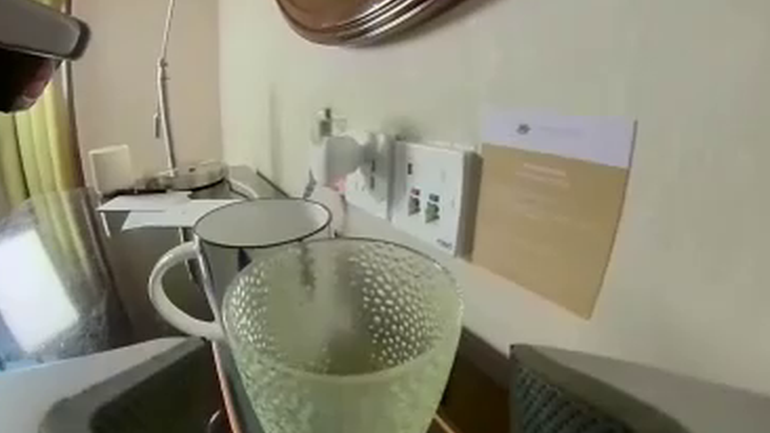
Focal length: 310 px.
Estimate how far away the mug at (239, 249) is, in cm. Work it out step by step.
True span ~ 10.7 cm
Edges: (169, 323), (289, 198)
Apparent span = sqrt((289 - 169)**2 + (323 - 198)**2) = 173 px
Distance = focal length * true span / apparent span = 310 * 10.7 / 173 = 19.2 cm
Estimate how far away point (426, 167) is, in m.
0.270
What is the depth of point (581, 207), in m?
0.165
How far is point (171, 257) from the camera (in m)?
0.161
